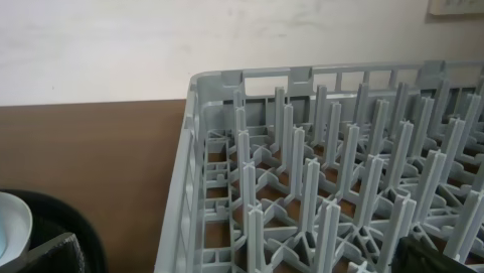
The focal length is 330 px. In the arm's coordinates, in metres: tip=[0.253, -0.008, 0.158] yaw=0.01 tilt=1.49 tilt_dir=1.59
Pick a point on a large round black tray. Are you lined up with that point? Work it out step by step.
Large round black tray: pixel (93, 258)
Where the gripper would land, going straight down: below the image
Gap right in the image ≈ -0.136 m
Gap up in the image ≈ 0.131 m
Image right, in the arm's axes = (cos(yaw), sin(yaw)) = (cos(0.01), sin(0.01)) = (1.000, 0.010)
Image up, in the arm's axes = (-sin(yaw), cos(yaw)) = (-0.010, 1.000)
Move = gap right * image right + gap up * image up = -0.136 * (1.000, 0.010) + 0.131 * (-0.010, 1.000) = (-0.137, 0.130) m
Target = tip + move = (0.253, -0.008) + (-0.137, 0.130) = (0.116, 0.122) m
Distance to move = sqrt((-0.137)^2 + 0.130^2) = 0.189 m
Lined up (within 0.02 m)? 0.189 >= 0.02, so no
